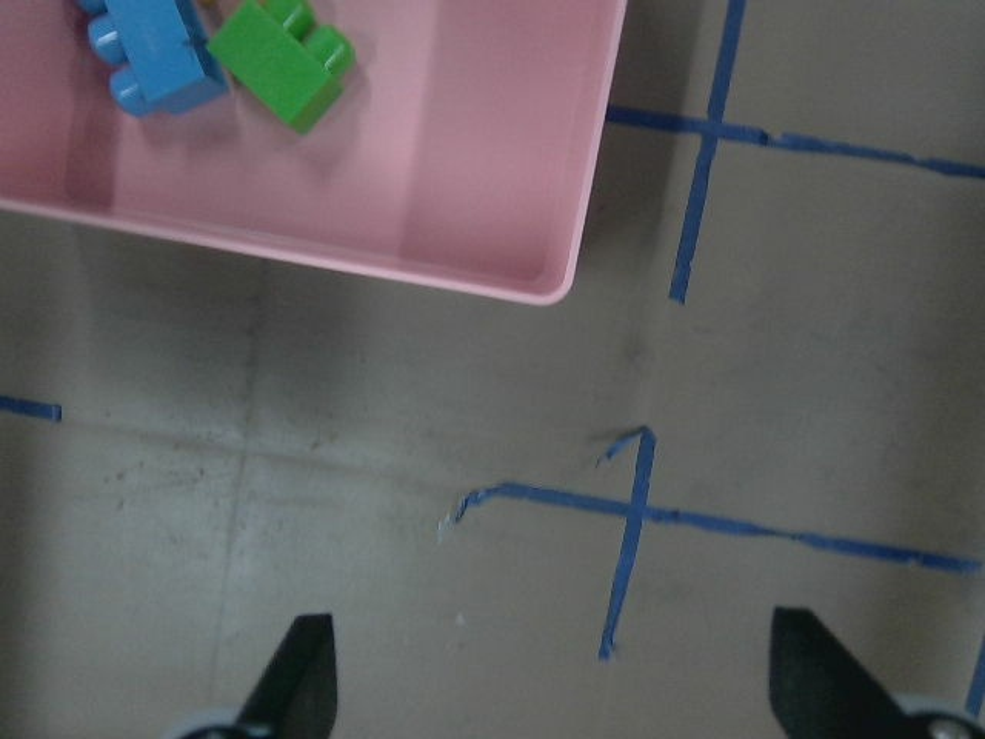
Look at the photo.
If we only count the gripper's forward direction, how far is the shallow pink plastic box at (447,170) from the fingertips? Roughly 11.4in ahead of the tips.
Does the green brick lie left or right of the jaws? Going by the photo, left.
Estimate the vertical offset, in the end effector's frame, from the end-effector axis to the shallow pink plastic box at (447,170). You'd move 5.8in up.
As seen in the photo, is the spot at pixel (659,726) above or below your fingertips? The spot at pixel (659,726) appears below the fingertips in the photo.
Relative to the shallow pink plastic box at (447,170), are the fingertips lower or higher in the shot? In the shot, the fingertips appear lower than the shallow pink plastic box at (447,170).
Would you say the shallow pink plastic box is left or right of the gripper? For the shallow pink plastic box, it's left.
